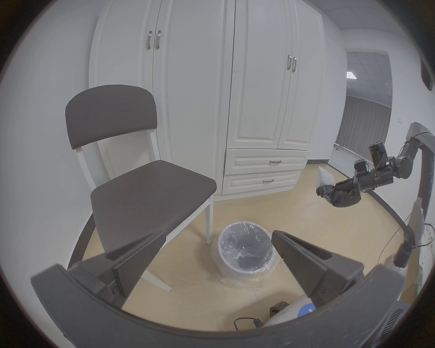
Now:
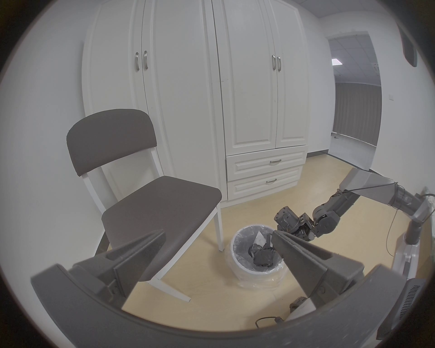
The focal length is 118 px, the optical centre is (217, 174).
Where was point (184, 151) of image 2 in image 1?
[184, 138]
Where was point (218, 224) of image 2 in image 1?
[209, 217]
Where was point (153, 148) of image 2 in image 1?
[152, 130]
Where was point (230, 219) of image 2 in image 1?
[221, 213]
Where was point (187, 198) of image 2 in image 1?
[181, 185]
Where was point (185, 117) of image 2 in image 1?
[190, 102]
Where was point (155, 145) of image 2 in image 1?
[155, 126]
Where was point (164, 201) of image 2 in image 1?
[156, 185]
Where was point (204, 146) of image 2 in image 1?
[205, 135]
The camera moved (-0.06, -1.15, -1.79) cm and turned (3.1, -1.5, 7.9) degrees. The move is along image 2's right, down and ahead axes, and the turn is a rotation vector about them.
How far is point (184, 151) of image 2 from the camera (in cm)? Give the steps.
Match in image 1: (184, 138)
Lens distortion: small
Corrected for the turn = (184, 138) rotated by (-3.1, 1.5, -7.9) degrees = (184, 150)
Disparity in y = 150 - 151 = -1 px, too small to triangulate
Depth by eye ≈ 66.3 cm
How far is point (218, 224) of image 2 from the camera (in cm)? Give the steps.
Match in image 1: (209, 217)
Lens distortion: small
Corrected for the turn = (209, 217) rotated by (-3.1, 1.5, -7.9) degrees = (219, 225)
Disparity in x = 219 - 218 = 1 px, too small to triangulate
Depth by eye ≈ 49.8 cm
